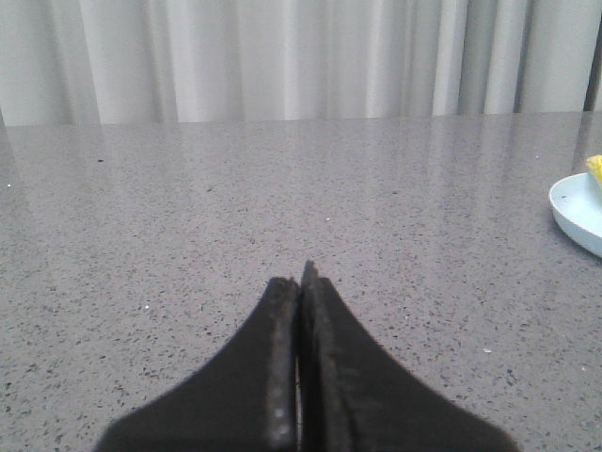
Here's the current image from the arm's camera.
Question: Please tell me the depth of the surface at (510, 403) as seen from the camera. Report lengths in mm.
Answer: I'd say 204 millimetres.

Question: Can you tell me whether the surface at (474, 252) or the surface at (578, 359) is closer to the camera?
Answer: That's the surface at (578, 359).

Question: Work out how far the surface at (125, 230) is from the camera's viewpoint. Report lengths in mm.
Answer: The depth is 377 millimetres.

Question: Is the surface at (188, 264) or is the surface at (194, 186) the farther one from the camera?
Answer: It's the surface at (194, 186).

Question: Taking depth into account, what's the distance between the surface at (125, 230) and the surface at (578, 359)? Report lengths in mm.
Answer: ~321 millimetres

